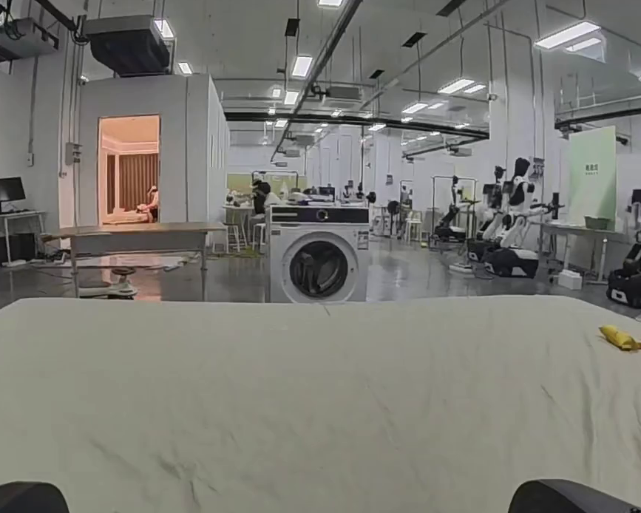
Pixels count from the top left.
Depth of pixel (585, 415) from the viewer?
Approximately 23.0 in.
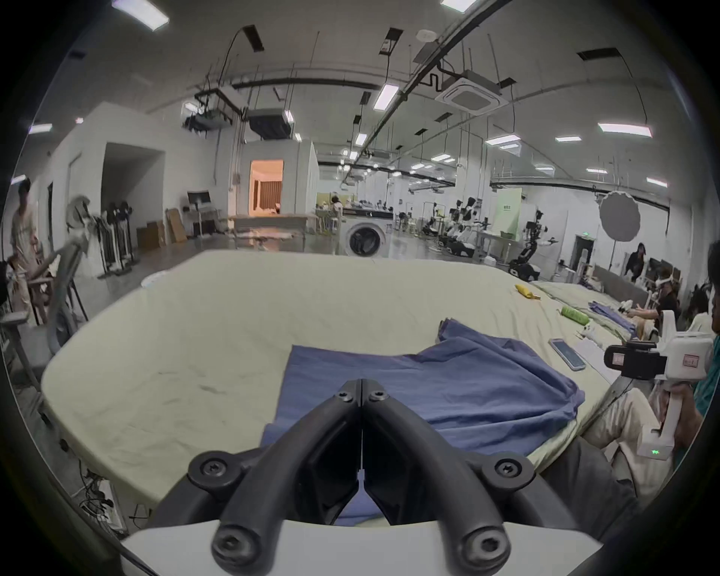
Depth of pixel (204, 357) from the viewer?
Approximately 12.5 in.
